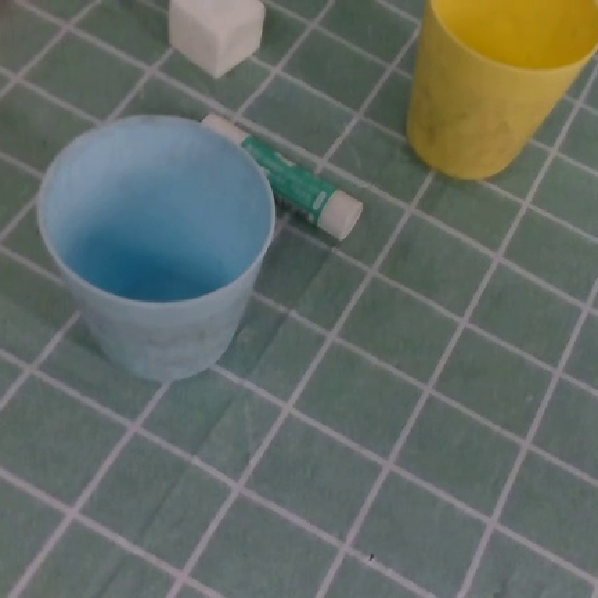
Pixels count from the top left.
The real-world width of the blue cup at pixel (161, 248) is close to 8 centimeters.
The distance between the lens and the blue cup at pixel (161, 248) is 36 centimeters.
